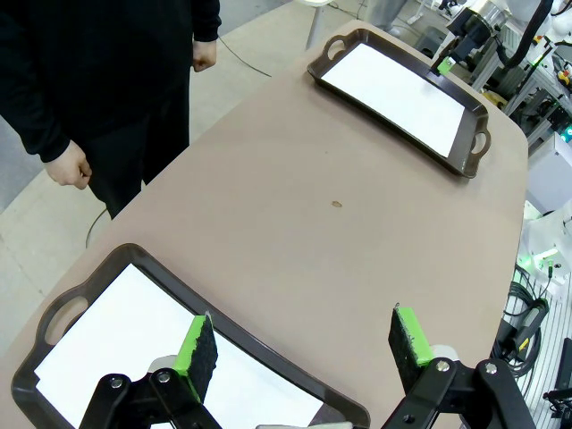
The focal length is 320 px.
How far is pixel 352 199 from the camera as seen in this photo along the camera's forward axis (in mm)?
498

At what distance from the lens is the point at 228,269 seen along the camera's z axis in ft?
1.361

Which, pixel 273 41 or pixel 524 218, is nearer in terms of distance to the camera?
pixel 524 218

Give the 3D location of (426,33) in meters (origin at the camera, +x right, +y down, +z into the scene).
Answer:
(0.971, -1.397, 1.861)

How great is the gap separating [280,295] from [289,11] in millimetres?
2761

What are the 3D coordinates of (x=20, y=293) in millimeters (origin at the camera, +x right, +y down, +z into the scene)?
(-1277, 303, 1116)

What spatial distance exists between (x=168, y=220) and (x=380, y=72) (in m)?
0.559

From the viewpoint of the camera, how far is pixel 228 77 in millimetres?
1835

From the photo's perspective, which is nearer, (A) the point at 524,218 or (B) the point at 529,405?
(B) the point at 529,405

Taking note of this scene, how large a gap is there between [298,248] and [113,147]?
0.442 metres

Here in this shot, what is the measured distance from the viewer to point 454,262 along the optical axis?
0.494m

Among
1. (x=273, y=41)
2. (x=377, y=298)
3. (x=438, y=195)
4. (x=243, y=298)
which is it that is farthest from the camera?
(x=273, y=41)

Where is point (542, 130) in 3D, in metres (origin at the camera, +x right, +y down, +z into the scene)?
(1.897, -0.742, 1.824)

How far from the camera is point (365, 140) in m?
0.558

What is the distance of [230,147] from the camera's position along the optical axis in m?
0.496

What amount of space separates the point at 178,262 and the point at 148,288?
0.052 metres

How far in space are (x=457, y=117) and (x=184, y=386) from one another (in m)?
0.770

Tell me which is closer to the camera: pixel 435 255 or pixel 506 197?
pixel 435 255

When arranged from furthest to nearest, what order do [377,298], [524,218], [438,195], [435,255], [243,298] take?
[524,218], [438,195], [435,255], [377,298], [243,298]

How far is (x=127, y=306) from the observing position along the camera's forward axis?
0.364 meters

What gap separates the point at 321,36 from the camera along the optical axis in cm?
219.3

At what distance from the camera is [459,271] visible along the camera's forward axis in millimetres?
489

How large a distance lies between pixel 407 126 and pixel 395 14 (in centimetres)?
254.2
